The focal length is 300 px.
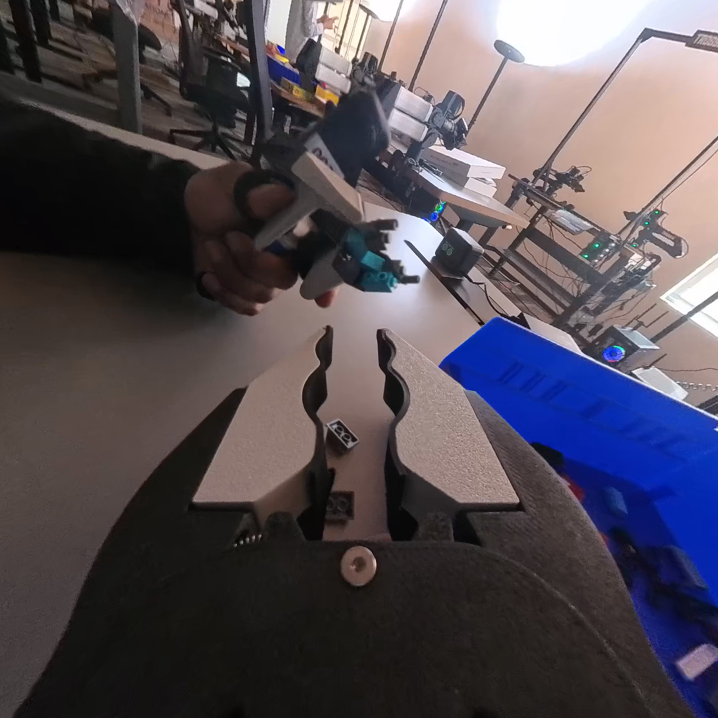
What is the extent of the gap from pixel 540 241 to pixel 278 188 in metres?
3.438

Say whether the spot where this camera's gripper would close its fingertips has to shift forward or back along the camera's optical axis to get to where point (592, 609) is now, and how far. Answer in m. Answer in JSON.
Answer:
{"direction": "back", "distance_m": 0.103}

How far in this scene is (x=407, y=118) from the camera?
1.107 m

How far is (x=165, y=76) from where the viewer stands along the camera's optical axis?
11.674ft

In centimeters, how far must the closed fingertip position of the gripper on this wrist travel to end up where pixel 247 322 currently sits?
15.6

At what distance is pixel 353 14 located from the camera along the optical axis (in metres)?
4.416

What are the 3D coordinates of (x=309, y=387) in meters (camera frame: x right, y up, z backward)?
(-0.016, -0.009, -0.098)

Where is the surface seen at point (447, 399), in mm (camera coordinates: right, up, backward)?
(27, -12, -93)

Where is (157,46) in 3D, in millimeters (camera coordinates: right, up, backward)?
(-1831, 2847, -2745)

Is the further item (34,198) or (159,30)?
(159,30)

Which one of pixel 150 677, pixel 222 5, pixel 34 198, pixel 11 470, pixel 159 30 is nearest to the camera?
pixel 150 677

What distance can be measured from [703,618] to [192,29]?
4.519 m

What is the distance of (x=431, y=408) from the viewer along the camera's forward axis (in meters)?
0.089

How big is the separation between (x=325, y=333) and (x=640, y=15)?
15.203 feet

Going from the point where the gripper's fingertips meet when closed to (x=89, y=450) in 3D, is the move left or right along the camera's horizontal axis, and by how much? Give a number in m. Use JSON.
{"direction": "left", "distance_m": 0.141}

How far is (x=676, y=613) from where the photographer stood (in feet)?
0.757

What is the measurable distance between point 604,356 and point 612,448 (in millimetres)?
2590

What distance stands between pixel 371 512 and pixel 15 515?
174mm

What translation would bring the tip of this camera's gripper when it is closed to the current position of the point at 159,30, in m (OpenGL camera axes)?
(-2.412, 3.959, -3.491)

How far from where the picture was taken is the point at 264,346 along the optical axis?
25.9 centimetres

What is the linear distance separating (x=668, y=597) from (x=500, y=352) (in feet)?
0.753

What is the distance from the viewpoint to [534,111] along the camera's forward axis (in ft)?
10.915

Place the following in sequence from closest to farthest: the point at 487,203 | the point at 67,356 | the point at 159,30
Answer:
the point at 67,356, the point at 487,203, the point at 159,30

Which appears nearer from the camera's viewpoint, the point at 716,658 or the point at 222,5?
the point at 716,658

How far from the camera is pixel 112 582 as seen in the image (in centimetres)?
5.1

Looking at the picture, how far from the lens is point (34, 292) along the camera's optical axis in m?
0.208

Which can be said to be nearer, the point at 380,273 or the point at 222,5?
the point at 380,273
